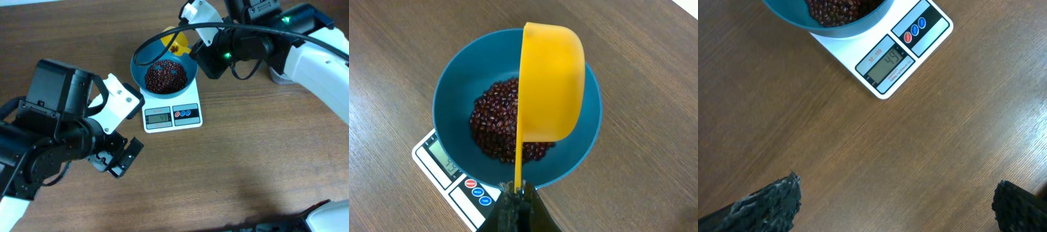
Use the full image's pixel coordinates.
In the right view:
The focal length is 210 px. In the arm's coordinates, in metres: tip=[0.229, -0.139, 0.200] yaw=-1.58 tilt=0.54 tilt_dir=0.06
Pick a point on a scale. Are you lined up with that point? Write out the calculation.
Scale: at (888, 64)
Going straight down, the gripper lands at: (906, 152)
Error right in the image ~ -0.026 m
Error up in the image ~ 0.123 m
Image right, in the arm's axes = (cos(yaw), sin(yaw)) = (cos(-1.58), sin(-1.58)) = (-0.009, -1.000)
Image up, in the arm's axes = (-sin(yaw), cos(yaw)) = (1.000, -0.009)
Move = error right * image right + error up * image up = -0.026 * (-0.009, -1.000) + 0.123 * (1.000, -0.009) = (0.123, 0.025) m
Target = tip + move = (0.229, -0.139) + (0.123, 0.025) = (0.352, -0.114) m
Distance to move = sqrt(0.123**2 + 0.025**2) = 0.126 m
Lined up (within 0.02 m)? 0.126 >= 0.02, so no
